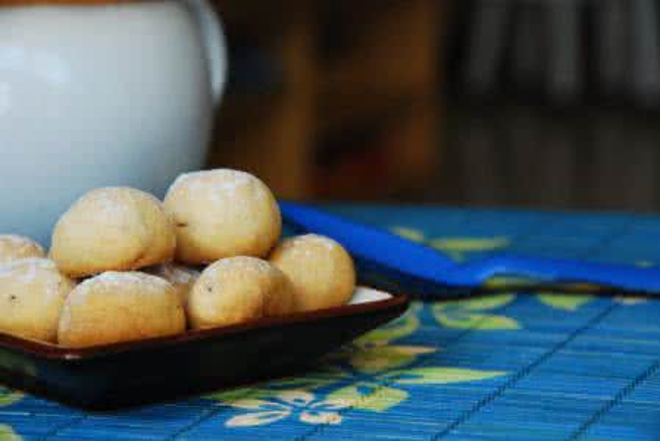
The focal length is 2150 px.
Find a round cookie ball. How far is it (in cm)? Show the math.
Position in the image: (119, 310)
Endpoints: (61, 318), (180, 302)
Size in the image = sqrt((180 - 61)**2 + (318 - 302)**2) = 120 px
Actual size ~ 3.0 cm
Depth = focal length * actual size / size in the image = 2150 * 3.0 / 120 = 53.8 cm
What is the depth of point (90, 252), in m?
0.554
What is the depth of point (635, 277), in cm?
68.2
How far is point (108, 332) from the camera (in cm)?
53.5
